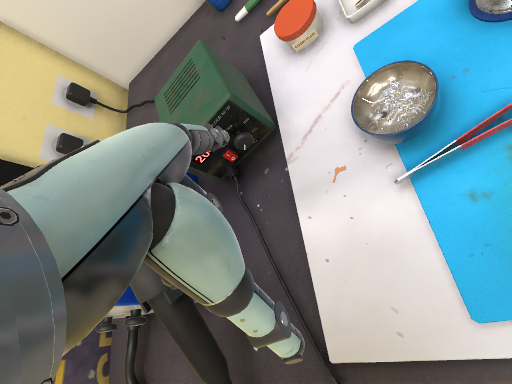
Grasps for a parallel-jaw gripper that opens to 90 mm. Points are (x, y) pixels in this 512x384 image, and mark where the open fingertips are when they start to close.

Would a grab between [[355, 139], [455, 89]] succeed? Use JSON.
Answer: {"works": true}

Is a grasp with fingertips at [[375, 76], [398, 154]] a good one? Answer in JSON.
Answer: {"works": true}

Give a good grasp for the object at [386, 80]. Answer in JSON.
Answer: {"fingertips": [[351, 137], [453, 75]]}

